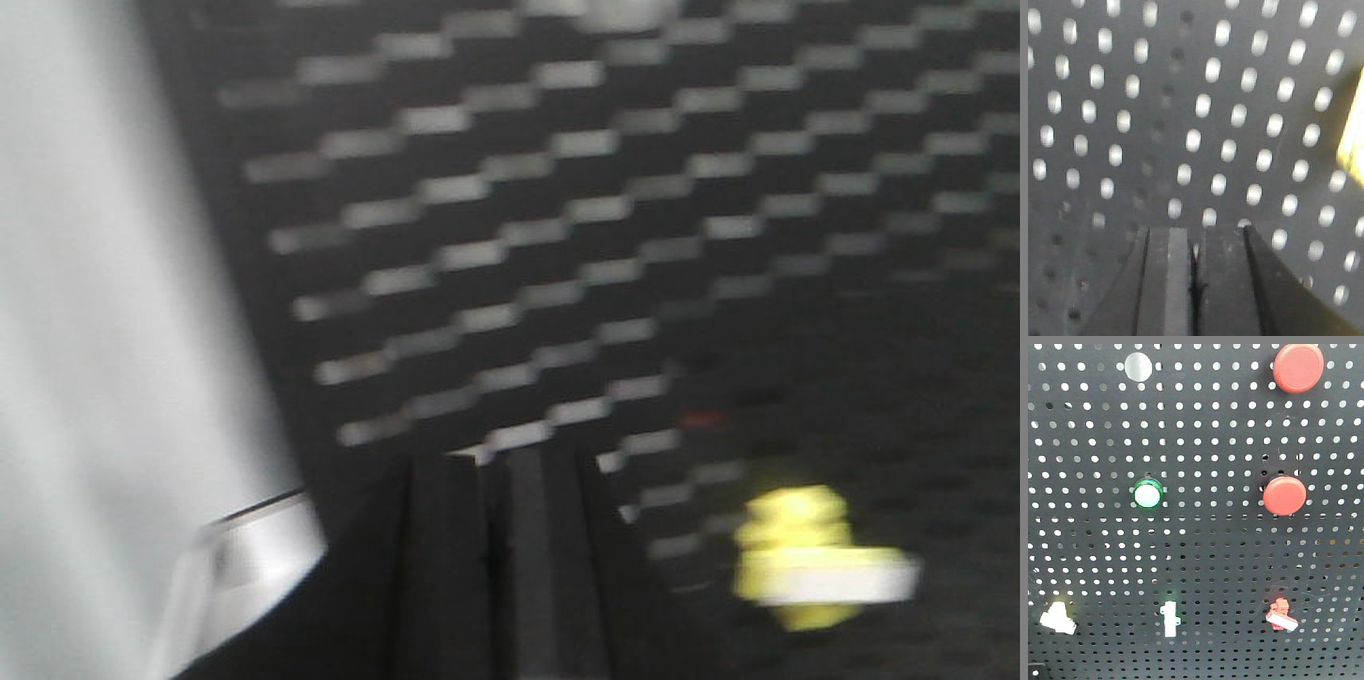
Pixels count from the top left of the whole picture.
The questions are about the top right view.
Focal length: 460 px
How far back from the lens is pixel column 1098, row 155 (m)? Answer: 0.210 meters.
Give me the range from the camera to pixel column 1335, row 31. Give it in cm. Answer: 19.1 centimeters.
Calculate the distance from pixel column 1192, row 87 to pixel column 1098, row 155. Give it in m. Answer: 0.053 meters.
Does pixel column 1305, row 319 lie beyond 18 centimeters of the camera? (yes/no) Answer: No.
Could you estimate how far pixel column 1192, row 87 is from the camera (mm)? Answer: 201 millimeters.
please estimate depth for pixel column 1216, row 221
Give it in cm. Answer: 21.1 centimeters.
